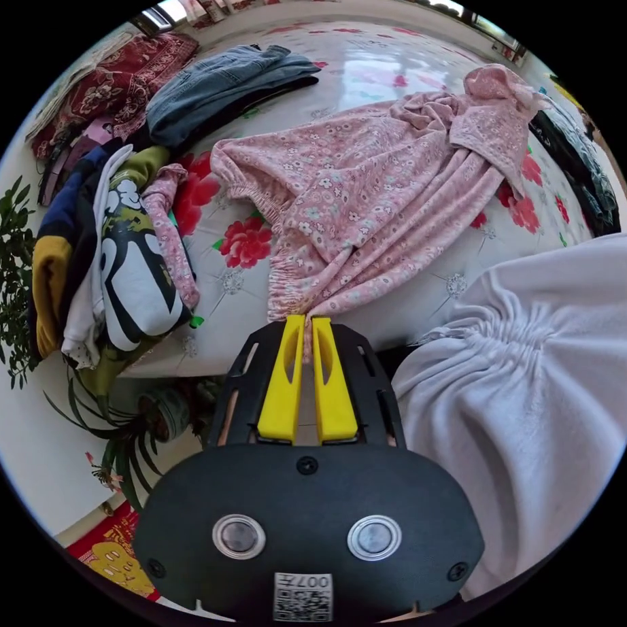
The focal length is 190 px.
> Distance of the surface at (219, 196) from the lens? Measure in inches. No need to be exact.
8
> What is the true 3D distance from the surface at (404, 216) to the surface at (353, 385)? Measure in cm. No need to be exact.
17
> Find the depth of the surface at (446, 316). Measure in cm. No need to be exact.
18
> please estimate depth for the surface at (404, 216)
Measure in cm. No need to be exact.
16
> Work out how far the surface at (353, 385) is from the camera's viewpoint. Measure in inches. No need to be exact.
3
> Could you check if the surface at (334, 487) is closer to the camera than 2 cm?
No
